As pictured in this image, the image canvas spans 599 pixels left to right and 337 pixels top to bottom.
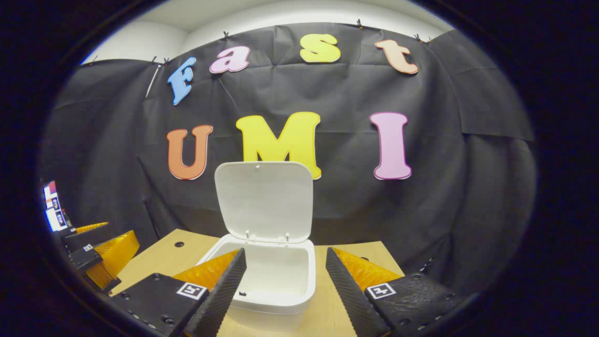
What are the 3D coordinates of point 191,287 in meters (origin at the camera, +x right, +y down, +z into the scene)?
(-0.057, 0.072, 0.051)

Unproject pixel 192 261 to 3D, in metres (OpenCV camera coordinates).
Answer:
(-0.444, 0.439, 0.487)

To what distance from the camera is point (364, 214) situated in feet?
2.10

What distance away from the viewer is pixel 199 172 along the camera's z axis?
683 mm

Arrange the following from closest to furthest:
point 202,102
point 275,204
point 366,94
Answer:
point 275,204, point 366,94, point 202,102

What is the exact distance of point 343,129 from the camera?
62.3 centimetres

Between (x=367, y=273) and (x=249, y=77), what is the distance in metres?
0.85

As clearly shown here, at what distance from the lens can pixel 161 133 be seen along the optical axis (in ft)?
2.25

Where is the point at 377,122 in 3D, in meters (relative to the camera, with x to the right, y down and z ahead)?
(0.309, -0.208, 0.584)

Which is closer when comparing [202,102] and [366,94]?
[366,94]

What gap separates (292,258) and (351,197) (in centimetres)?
39.6

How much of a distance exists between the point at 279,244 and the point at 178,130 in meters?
0.81

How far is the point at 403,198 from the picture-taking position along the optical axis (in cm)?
60.7

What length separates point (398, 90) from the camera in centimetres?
55.0

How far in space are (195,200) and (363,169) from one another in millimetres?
780

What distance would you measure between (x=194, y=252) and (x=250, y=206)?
563mm

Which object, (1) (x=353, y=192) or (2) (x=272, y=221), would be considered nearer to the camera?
(2) (x=272, y=221)

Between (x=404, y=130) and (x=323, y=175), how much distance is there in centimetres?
39.9

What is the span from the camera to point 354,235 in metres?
0.68

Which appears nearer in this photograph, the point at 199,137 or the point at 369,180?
the point at 369,180

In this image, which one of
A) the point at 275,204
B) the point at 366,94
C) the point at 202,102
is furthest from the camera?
the point at 202,102

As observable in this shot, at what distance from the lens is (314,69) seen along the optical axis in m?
0.62

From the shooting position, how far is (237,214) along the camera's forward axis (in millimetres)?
315
